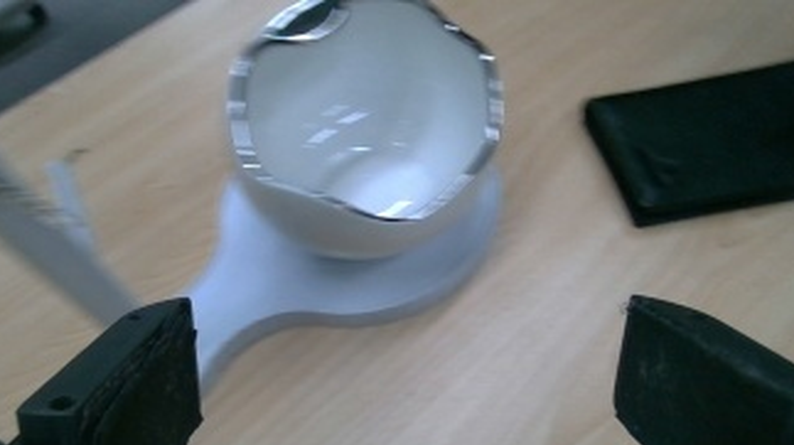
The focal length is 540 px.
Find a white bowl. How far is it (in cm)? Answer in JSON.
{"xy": [365, 84], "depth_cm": 29.7}
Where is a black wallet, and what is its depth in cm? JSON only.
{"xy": [748, 138], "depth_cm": 29.8}
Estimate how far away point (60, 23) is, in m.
1.518
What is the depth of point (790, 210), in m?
0.289
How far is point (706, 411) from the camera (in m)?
0.075
